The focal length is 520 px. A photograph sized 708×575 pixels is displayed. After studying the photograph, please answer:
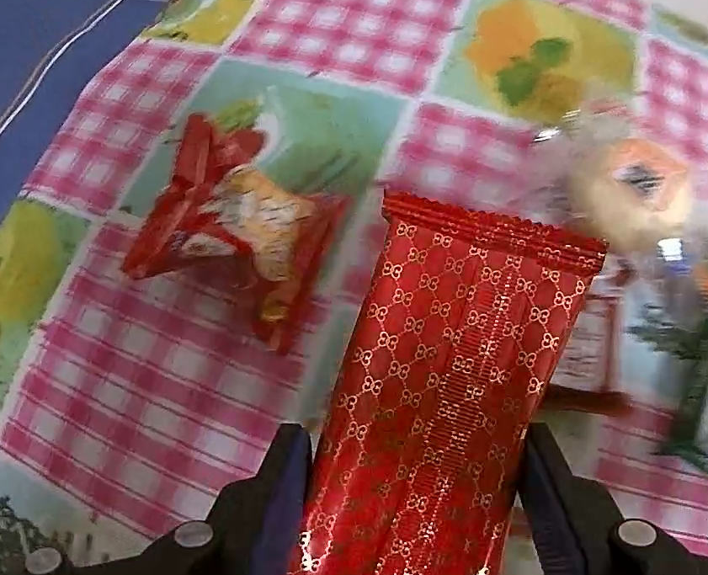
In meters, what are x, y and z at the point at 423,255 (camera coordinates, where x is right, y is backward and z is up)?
(0.017, -0.124, 0.008)

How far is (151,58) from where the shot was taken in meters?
0.281

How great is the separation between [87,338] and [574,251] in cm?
19.8

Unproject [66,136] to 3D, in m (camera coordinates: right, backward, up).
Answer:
(-0.167, -0.257, 0.087)

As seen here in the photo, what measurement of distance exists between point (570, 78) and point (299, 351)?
0.214 metres

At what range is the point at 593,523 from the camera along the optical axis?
75 millimetres

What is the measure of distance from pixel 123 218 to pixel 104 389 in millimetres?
83

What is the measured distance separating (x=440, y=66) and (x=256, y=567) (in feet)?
0.871

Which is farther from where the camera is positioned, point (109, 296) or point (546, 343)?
point (109, 296)

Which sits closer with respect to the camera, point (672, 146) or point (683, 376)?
point (683, 376)

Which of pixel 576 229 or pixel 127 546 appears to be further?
pixel 576 229

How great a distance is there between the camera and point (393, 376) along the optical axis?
0.115m

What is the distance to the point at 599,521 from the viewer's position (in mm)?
76

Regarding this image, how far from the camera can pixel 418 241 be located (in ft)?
0.410

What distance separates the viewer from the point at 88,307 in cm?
21.5

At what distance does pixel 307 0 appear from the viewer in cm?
29.4

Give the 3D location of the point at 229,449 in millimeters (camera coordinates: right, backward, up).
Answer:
(-49, -191, -62)

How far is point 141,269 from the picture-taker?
176mm

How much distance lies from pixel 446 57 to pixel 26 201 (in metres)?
0.247

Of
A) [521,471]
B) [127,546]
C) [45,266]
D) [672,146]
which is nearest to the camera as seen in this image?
[521,471]

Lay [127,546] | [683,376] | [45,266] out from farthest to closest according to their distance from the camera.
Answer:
[45,266]
[683,376]
[127,546]

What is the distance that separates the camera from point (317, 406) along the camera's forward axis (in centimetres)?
19.8

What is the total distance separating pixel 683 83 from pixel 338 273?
9.89 inches
